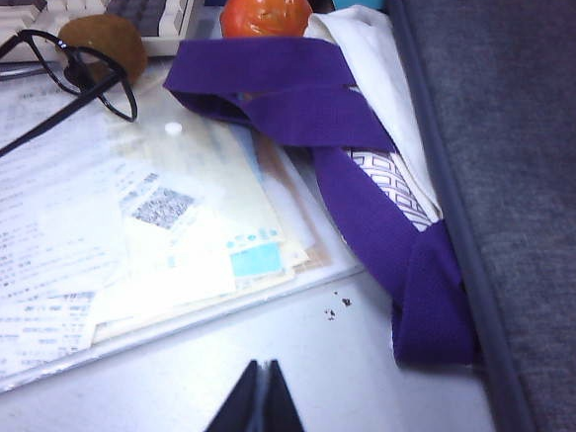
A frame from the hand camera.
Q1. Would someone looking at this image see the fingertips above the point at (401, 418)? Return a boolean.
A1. True

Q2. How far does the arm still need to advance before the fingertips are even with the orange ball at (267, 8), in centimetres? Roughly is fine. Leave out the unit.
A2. 32

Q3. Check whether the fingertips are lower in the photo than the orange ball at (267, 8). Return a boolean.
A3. True

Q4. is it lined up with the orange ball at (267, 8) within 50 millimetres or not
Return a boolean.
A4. True

